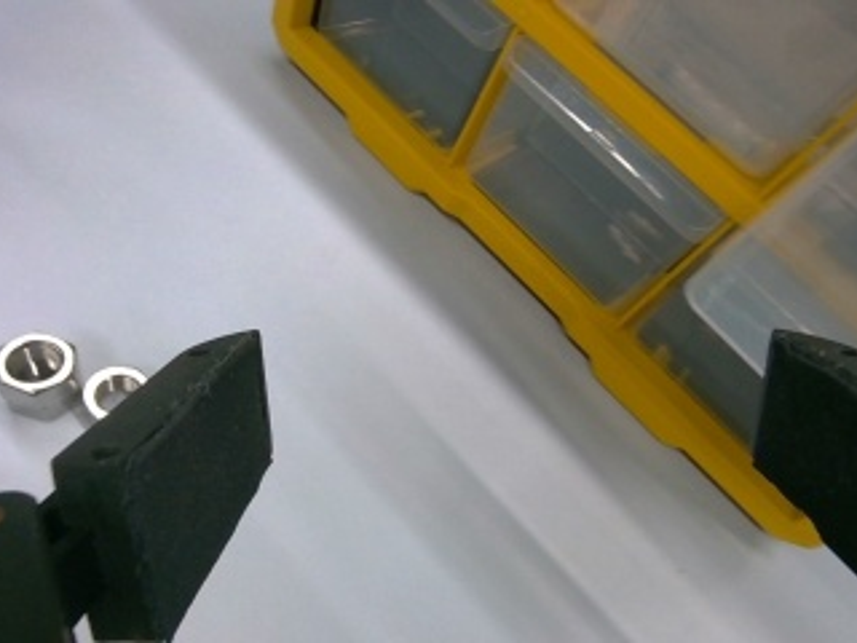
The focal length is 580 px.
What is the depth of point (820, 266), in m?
0.206
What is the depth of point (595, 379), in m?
0.301
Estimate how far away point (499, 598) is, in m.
0.221
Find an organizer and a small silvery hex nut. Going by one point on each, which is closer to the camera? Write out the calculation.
Organizer: at (590, 183), depth: about 26.9 cm
Small silvery hex nut: at (36, 360), depth: about 19.5 cm
Comparison: 19.5 < 26.9
Closer: small silvery hex nut
